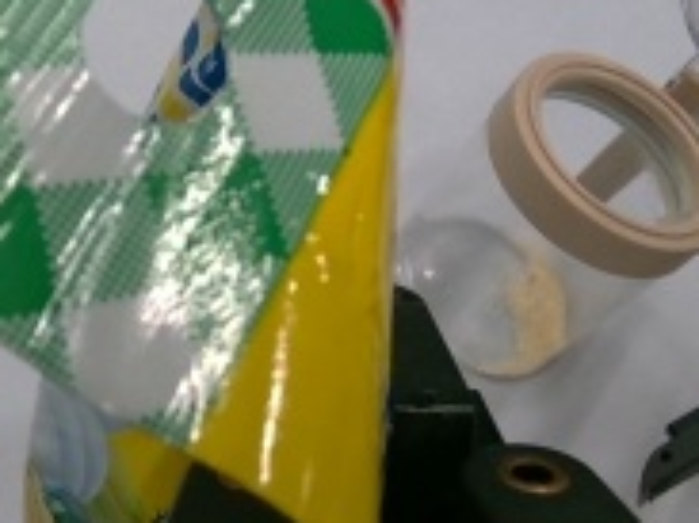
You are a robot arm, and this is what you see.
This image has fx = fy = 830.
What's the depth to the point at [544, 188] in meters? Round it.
0.26

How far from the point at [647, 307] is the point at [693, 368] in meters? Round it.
0.03

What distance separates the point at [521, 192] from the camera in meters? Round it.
0.26

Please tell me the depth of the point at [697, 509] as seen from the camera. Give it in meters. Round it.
0.33

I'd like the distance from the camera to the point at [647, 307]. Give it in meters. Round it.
0.38

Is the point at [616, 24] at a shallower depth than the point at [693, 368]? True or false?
False.

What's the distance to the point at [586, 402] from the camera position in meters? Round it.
0.34

